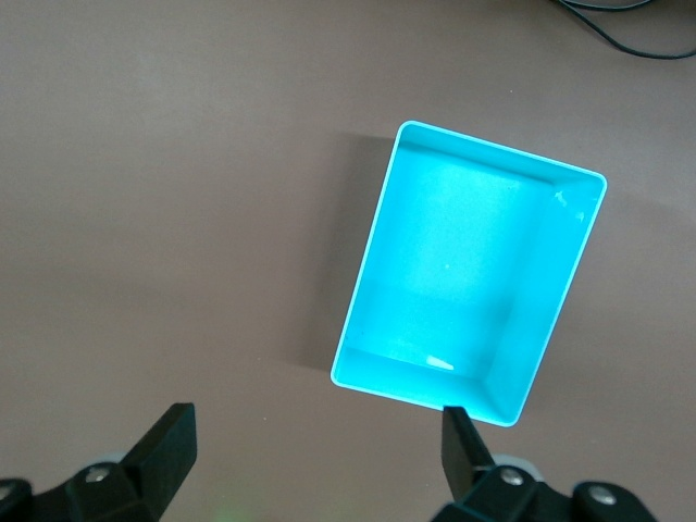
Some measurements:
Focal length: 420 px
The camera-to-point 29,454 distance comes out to 65.0 cm.
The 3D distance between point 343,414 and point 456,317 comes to 22.4 cm.
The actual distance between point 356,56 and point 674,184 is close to 45.8 cm.
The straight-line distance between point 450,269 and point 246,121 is 33.9 cm.
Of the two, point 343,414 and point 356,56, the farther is point 343,414.
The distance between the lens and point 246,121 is 55.0 cm.
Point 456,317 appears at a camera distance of 59.6 cm.
